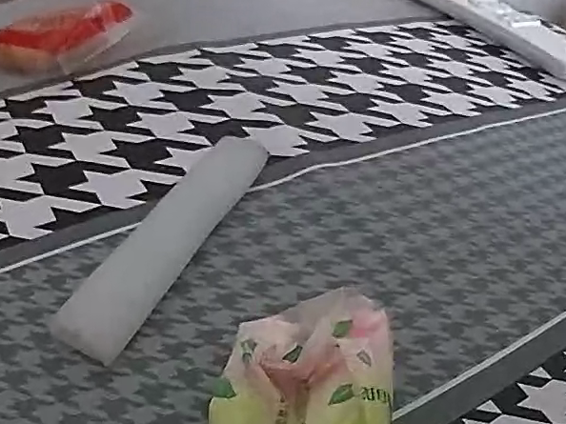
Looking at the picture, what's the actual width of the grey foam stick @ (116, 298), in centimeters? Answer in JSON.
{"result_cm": 2.0}
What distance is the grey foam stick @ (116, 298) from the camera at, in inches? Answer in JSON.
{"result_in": 6.6}
